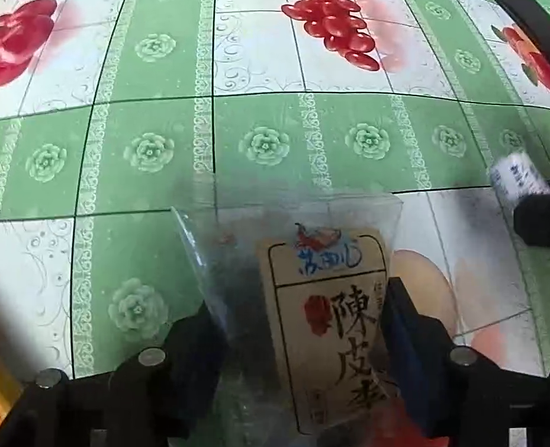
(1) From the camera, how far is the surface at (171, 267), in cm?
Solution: 13.4 cm
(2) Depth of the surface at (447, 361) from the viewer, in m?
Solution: 0.072 m
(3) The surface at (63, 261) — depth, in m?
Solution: 0.129 m
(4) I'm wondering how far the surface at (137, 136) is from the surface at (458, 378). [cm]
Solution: 15.2 cm
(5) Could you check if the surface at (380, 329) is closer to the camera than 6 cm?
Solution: No
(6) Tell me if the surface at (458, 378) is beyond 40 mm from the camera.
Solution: Yes
